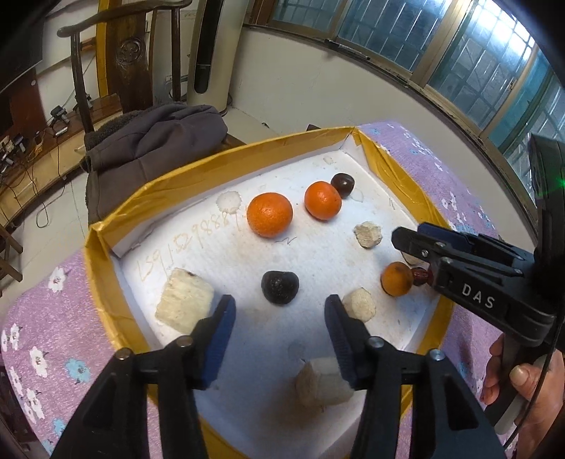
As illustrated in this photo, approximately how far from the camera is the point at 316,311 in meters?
0.157

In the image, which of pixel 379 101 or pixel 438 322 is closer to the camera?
pixel 438 322

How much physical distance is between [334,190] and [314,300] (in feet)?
0.318

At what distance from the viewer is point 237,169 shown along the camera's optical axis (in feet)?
0.571

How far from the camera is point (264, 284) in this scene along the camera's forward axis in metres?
0.144

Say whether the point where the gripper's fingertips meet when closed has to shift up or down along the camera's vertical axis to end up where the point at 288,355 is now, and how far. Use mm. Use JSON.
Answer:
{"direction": "down", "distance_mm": 42}

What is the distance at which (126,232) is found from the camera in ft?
0.398

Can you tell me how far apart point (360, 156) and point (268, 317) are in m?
0.238

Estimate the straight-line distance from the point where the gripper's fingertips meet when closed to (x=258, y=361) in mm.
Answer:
46

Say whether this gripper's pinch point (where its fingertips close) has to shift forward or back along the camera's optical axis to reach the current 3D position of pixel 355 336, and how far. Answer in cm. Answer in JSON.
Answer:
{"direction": "back", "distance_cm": 5.1}

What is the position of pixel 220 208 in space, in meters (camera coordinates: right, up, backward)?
(-0.048, 0.029, -0.174)

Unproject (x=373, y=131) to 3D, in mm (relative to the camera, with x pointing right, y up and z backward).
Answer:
(195, 229, -375)

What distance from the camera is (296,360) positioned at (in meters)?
0.135

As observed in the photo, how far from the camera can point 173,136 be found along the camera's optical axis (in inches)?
19.83

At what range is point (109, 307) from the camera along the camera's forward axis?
0.281ft

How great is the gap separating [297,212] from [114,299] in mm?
162

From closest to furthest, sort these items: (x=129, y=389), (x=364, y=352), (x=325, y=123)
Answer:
(x=129, y=389), (x=364, y=352), (x=325, y=123)

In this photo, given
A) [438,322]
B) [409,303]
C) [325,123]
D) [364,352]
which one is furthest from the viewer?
[325,123]

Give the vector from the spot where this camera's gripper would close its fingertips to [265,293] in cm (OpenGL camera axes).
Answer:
(-0.9, 0.1, -1.4)

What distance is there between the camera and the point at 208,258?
5.98 inches

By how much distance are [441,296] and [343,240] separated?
0.133m

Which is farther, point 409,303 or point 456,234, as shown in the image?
point 409,303

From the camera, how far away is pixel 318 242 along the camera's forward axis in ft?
0.618

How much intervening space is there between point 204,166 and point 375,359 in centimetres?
15.4

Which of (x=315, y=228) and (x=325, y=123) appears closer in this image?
(x=315, y=228)

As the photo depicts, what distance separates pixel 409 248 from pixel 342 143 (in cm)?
19.0

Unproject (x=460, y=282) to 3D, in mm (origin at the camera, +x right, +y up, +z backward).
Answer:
(90, -20, -78)
